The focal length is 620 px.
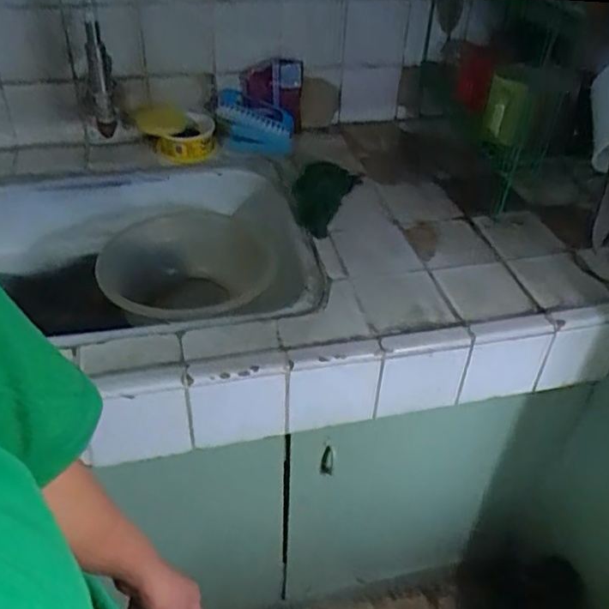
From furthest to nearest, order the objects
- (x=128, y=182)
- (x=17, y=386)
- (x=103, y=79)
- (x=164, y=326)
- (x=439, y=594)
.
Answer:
(x=439, y=594)
(x=128, y=182)
(x=103, y=79)
(x=164, y=326)
(x=17, y=386)

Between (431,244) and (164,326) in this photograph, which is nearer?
(164,326)

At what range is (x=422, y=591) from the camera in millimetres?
1277

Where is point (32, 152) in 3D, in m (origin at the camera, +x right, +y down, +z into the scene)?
(-0.476, -0.266, 1.090)

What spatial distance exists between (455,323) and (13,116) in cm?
83.9

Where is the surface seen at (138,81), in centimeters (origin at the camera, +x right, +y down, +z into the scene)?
(-29.3, -39.5, 110.3)

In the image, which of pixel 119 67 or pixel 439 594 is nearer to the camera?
pixel 119 67

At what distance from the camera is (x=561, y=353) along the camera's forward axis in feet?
2.520

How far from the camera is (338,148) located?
131.2 centimetres

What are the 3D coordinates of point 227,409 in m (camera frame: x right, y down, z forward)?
(-0.087, 0.118, 0.704)

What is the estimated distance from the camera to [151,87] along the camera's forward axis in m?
1.111

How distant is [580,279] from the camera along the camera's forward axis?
894mm

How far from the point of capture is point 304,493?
1021mm

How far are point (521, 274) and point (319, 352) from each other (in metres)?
0.369

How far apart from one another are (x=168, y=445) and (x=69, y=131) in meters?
0.690

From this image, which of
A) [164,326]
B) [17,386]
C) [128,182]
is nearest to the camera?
[17,386]

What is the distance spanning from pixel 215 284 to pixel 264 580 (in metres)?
0.558

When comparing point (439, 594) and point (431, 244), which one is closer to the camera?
point (431, 244)

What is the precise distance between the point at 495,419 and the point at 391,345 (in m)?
0.216

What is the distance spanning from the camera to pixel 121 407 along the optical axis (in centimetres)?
67.4

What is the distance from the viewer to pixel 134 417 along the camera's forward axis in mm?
688

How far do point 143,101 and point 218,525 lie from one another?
0.767 meters

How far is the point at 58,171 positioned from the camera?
110.9 centimetres
